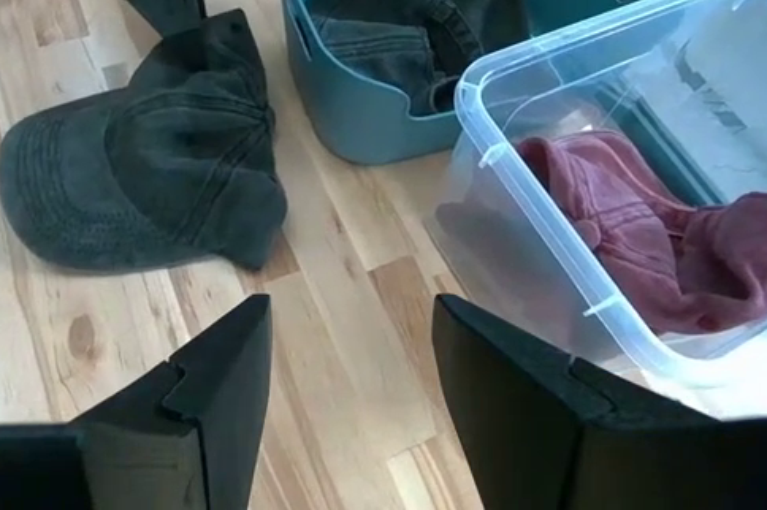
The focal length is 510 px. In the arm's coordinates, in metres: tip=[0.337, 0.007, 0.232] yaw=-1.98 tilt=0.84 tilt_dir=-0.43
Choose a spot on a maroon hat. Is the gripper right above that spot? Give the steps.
Maroon hat: pixel (705, 265)
Where the gripper would land: (319, 431)
Gap right in the image ~ 0.197 m
Gap up in the image ~ 0.070 m
Image right, in the arm's axes = (cos(yaw), sin(yaw)) = (cos(-1.98), sin(-1.98)) = (-0.398, -0.917)
Image up, in the arm's axes = (-sin(yaw), cos(yaw)) = (0.917, -0.398)
Move = gap right * image right + gap up * image up = 0.197 * (-0.398, -0.917) + 0.070 * (0.917, -0.398) = (-0.014, -0.209) m
Goal = tip + move = (0.337, 0.007) + (-0.014, -0.209) = (0.323, -0.202) m
Length of the move = sqrt((-0.014)**2 + (-0.209)**2) = 0.209 m
Lined up (within 0.02 m)? 0.209 >= 0.02, so no
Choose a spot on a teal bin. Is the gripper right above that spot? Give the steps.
Teal bin: pixel (368, 129)
Where the gripper would land: (319, 431)
Gap right in the image ~ 0.032 m
Gap up in the image ~ 0.188 m
Image right, in the arm's axes = (cos(yaw), sin(yaw)) = (cos(-1.98), sin(-1.98)) = (-0.398, -0.917)
Image up, in the arm's axes = (-sin(yaw), cos(yaw)) = (0.917, -0.398)
Move = gap right * image right + gap up * image up = 0.032 * (-0.398, -0.917) + 0.188 * (0.917, -0.398) = (0.160, -0.104) m
Goal = tip + move = (0.337, 0.007) + (0.160, -0.104) = (0.497, -0.097) m
Length of the move = sqrt(0.160**2 + (-0.104)**2) = 0.191 m
Lined up (within 0.02 m)? 0.191 >= 0.02, so no
